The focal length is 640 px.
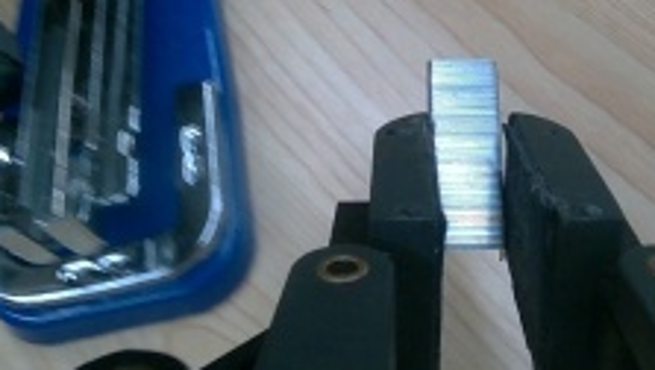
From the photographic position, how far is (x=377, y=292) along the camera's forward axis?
0.067 metres

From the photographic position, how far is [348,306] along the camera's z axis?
0.214 ft

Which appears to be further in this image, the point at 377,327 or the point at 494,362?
the point at 494,362

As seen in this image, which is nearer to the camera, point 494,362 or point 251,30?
point 494,362

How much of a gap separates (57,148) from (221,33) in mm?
52

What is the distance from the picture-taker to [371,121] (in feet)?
0.536

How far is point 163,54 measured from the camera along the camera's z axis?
0.539 feet

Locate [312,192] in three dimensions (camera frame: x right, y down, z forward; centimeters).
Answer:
(-0.3, 0.2, 15.8)

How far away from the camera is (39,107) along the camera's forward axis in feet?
0.482

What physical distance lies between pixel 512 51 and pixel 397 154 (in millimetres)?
94

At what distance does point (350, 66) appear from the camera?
6.75 inches

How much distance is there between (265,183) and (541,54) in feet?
0.263

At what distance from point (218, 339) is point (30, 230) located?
4.5 cm

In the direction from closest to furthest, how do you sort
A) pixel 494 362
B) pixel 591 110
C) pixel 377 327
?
1. pixel 377 327
2. pixel 494 362
3. pixel 591 110

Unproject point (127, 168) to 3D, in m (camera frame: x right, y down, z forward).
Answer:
(-0.040, -0.004, 0.138)

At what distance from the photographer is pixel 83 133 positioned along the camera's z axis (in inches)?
5.60

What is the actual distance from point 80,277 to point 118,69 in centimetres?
4.6

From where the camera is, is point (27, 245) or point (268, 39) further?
point (268, 39)

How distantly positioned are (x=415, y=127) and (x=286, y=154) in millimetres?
74

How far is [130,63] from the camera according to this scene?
0.151 metres

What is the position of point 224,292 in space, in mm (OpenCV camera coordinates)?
(-22, 23, 148)

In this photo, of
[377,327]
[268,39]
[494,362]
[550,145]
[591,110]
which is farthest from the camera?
[268,39]

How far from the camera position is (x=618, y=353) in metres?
0.068
